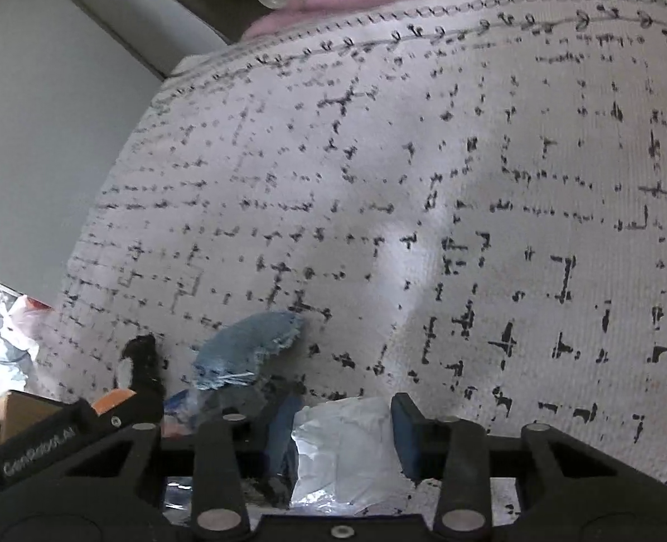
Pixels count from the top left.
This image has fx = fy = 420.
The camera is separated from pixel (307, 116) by two hundred eighty-nine millimetres.
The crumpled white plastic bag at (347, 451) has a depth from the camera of one hundred twenty millimetres.
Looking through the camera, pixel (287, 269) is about two hundred forty-four millimetres away.
